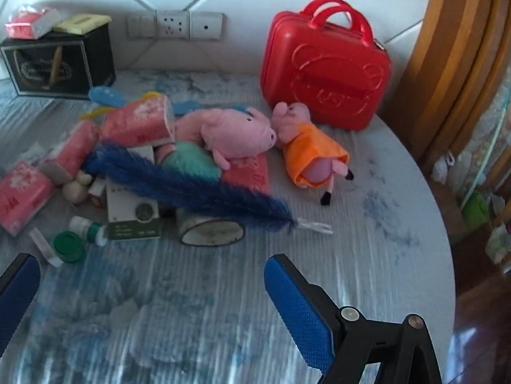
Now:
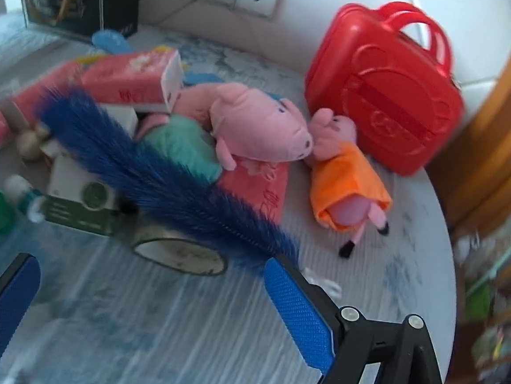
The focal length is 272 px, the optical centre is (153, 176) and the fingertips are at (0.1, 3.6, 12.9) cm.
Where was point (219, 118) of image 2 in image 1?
[210, 137]
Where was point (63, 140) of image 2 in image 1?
[112, 180]
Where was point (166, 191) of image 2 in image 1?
[192, 194]
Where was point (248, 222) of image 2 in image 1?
[250, 199]
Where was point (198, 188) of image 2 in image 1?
[211, 187]
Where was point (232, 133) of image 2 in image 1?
[222, 145]
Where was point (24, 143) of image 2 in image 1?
[74, 191]
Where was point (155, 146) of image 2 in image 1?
[174, 167]
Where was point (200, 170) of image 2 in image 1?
[208, 174]
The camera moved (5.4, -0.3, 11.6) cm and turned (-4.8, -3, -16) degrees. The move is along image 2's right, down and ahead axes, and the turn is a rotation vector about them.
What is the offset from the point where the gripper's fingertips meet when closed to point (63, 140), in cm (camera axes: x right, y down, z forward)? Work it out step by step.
In image 1: (112, 180)
Lens distortion: small
Without the rotation = (112, 180) rotated by (4.8, 3, 16) degrees = (130, 148)
Disparity in x = 130 − 63 = 67 px
Pixels from centre = 130 − 153 = -23 px
Depth = (focal length × move right − pixels from centre × move ahead) ÷ disparity = (272 × 5.4 − (-23) × 11.6) ÷ 67 = (1468.8 − (-266.8)) ÷ 67 = 1735.6 ÷ 67 = 25.9 cm
Right of the camera ≈ -8.9 cm
Down from the camera ≈ -3.5 cm
From the fingertips = (right, down, depth) − fingertips = (-8.9, -3.5, 25.9) − (0.1, 3.6, 12.9) = (-9.0, -7.1, 13.0) cm
If I closed now, would that point be between the fingertips? no
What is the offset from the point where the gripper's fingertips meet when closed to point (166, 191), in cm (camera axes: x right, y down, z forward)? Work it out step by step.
In image 1: (192, 194)
Lens distortion: small
Without the rotation = (192, 194) rotated by (4.8, 3, 16) degrees = (203, 184)
Disparity in x = 203 − 166 = 37 px
Pixels from centre = 203 − 153 = 50 px
Depth = (focal length × move right − pixels from centre × move ahead) ÷ disparity = (272 × 5.4 − 50 × 11.6) ÷ 37 = (1468.8 − 580) ÷ 37 = 888.8 ÷ 37 = 24.0 cm
Right of the camera = (x − centre x) × depth ÷ focal length = (166 − 153) × 24.0 ÷ 272 = 1.1 cm
Down from the camera = (y − centre y) × depth ÷ focal length = (191 − 176) × 24.0 ÷ 272 = 1.3 cm
From the fingertips = (right, down, depth) − fingertips = (1.1, 1.3, 24.0) − (0.1, 3.6, 12.9) = (1.0, -2.3, 11.1) cm
If I closed now, would that point be between the fingertips? no
